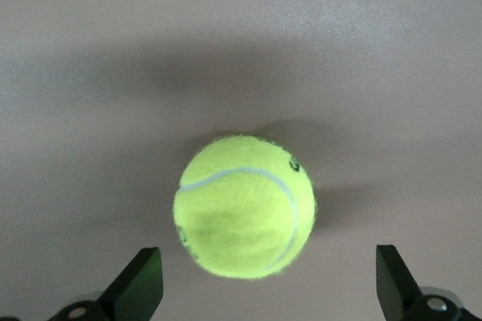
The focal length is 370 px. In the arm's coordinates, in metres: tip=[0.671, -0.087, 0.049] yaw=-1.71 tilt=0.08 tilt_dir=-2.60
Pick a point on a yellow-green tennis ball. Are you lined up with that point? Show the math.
Yellow-green tennis ball: at (247, 205)
Spot straight below the gripper: (269, 252)
Error right in the picture ≈ -0.009 m
Error up in the picture ≈ 0.026 m
Picture right, in the arm's axes = (cos(yaw), sin(yaw)) = (cos(-1.71), sin(-1.71)) = (-0.139, -0.990)
Picture up, in the arm's axes = (-sin(yaw), cos(yaw)) = (0.990, -0.139)
Move = error right * picture right + error up * picture up = -0.009 * (-0.139, -0.990) + 0.026 * (0.990, -0.139) = (0.027, 0.005) m
Target = tip + move = (0.671, -0.087) + (0.027, 0.005) = (0.698, -0.082) m
Length of the move = sqrt(0.027^2 + 0.005^2) = 0.027 m
Lined up (within 0.02 m)? 0.027 >= 0.02, so no
